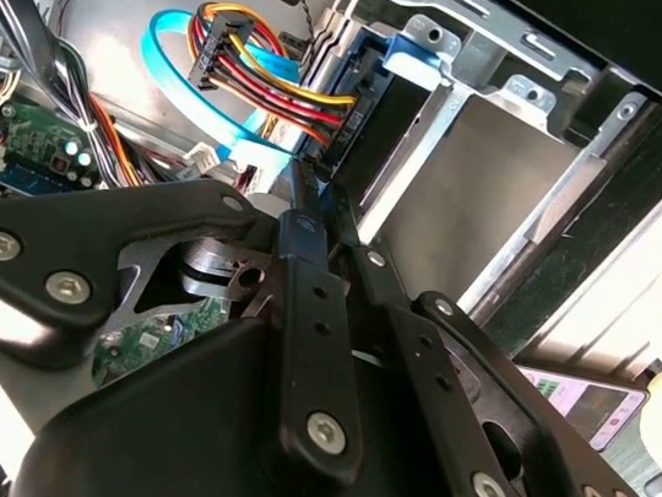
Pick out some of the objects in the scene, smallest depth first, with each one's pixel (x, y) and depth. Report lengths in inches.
1. blue flat cable: [260, 152]; 6.4 in
2. green circuit board: [119, 354]; 14.7 in
3. pink smartphone: [598, 410]; 15.7 in

